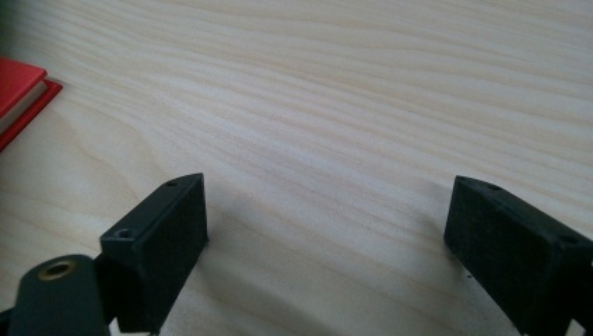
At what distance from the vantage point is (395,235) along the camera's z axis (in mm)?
101

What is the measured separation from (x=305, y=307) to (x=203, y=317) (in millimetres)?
30

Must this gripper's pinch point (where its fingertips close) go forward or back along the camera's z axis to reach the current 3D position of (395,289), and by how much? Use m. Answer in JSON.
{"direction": "back", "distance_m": 0.019}

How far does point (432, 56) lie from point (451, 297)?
0.352ft

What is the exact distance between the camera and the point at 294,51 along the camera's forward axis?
0.477ft

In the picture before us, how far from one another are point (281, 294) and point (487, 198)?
0.204ft

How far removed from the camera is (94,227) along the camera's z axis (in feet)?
0.336

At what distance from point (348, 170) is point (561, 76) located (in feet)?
0.369

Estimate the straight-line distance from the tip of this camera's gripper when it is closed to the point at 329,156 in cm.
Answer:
1.2

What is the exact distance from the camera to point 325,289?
93 millimetres

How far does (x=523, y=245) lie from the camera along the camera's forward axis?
62 millimetres

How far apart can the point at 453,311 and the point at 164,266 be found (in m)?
0.082

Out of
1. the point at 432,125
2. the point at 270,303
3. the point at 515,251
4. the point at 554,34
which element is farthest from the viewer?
the point at 554,34

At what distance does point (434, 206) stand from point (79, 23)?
0.622 ft

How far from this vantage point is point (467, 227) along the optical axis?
7.8 cm

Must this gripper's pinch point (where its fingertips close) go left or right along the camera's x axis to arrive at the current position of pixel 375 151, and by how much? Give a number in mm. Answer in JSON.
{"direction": "right", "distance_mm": 22}

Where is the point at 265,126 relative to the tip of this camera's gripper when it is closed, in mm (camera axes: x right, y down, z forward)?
(-21, -23, 11)

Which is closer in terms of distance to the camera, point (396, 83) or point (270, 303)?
point (270, 303)

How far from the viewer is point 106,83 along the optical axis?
135 mm

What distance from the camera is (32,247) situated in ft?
0.324

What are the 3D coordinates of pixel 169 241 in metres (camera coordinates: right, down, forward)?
(-0.028, 0.016, 0.068)

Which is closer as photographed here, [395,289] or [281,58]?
[395,289]

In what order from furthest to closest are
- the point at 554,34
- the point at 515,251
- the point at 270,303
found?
the point at 554,34, the point at 270,303, the point at 515,251

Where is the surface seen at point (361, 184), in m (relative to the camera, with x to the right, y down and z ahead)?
(0.024, 0.006, 0.111)

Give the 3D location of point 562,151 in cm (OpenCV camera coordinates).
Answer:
(10.4, -0.6, 11.8)

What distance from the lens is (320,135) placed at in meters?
0.121
